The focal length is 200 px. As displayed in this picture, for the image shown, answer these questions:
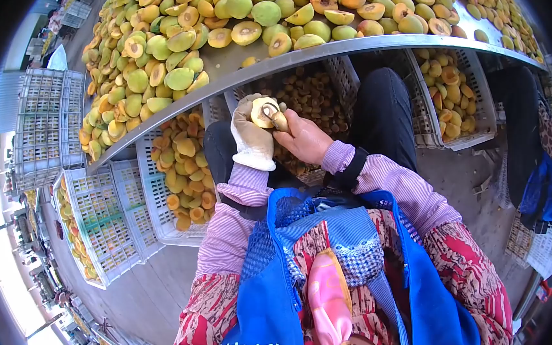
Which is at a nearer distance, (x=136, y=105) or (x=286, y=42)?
(x=286, y=42)

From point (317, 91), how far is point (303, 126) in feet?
1.576

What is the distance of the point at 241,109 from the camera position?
0.312 metres

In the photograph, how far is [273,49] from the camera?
33.1 centimetres

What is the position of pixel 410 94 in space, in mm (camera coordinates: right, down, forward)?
(450, -267, 509)

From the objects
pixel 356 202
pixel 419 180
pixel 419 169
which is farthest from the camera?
pixel 419 169

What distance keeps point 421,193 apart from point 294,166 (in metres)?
0.542

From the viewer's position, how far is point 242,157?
0.317 meters

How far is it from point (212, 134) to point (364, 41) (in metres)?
0.335

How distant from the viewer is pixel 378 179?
249mm

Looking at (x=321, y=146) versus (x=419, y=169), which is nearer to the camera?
(x=321, y=146)

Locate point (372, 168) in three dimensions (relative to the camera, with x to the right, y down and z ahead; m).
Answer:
(0.137, -0.006, 0.256)

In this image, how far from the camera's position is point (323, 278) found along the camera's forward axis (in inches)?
6.25

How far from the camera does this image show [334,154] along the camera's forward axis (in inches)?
10.83

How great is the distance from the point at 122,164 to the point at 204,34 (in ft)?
2.520

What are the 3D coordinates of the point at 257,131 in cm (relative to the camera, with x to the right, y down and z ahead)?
(-3.0, -6.7, 32.2)

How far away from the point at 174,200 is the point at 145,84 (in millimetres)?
493

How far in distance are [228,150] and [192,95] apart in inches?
5.77

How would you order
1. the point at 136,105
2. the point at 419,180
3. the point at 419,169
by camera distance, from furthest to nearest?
the point at 419,169, the point at 136,105, the point at 419,180

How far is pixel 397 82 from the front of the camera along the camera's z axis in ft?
0.900

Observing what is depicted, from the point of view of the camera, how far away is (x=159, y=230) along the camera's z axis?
2.205ft

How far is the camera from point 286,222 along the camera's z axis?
0.323 metres

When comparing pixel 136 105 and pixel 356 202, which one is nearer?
pixel 356 202
